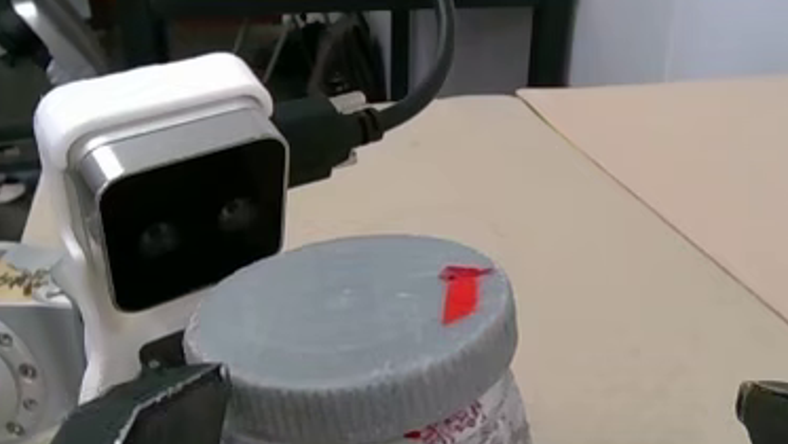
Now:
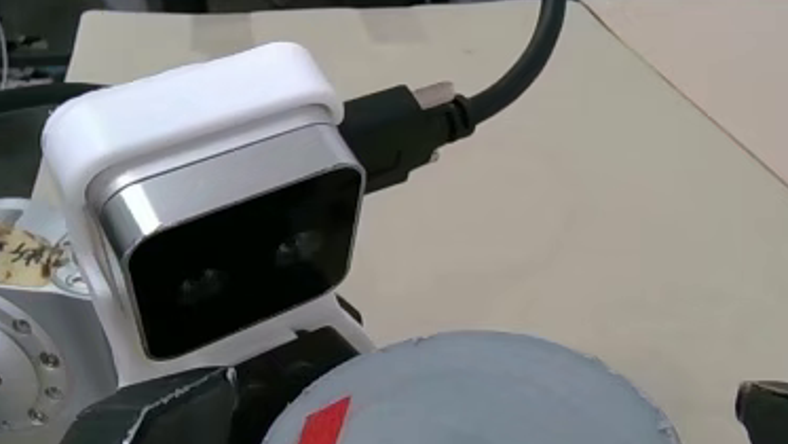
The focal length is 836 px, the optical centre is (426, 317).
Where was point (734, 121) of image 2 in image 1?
[657, 196]
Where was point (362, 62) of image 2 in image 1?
hidden
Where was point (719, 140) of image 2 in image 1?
[644, 213]
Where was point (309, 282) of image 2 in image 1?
moved
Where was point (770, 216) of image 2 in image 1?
[689, 278]
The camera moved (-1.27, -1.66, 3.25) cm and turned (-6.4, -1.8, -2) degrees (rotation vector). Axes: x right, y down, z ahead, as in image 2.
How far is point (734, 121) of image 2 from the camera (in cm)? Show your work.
Match in image 1: (657, 196)
Lens distortion: small
Without the rotation = (657, 196) rotated by (6.4, 1.8, 2) degrees = (697, 106)
Disparity in x = 697 - 734 = -37 px
Pixels from centre = 697 - 426 = 271 px
Depth = (focal length * move right - pixels from centre * move ahead) / disparity = (836 * (-1.27) - 271 * 3.25) / (-37) = (-1061.72 - 880.75) / (-37) = -1942.47 / (-37) = 52.5 cm
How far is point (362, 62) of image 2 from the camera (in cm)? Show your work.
Match in image 1: hidden, so can't triangulate
Depth ~ 56.3 cm
